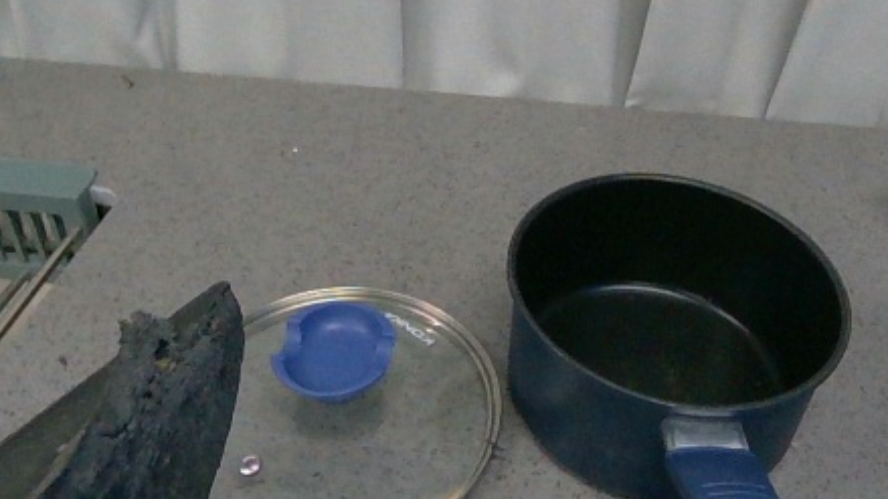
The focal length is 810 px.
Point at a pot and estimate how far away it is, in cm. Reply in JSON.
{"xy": [682, 320], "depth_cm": 48.8}
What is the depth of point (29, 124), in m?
0.64
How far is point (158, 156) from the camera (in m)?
0.61
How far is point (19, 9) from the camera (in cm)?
69.8
